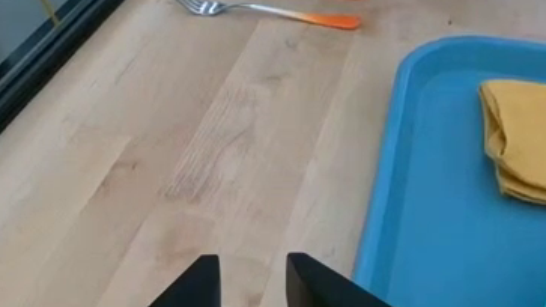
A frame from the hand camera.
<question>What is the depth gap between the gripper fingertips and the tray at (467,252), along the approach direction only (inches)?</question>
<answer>6.9 in</answer>
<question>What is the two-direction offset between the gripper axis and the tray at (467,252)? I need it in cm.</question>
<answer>15.5 cm right, 8.8 cm down</answer>
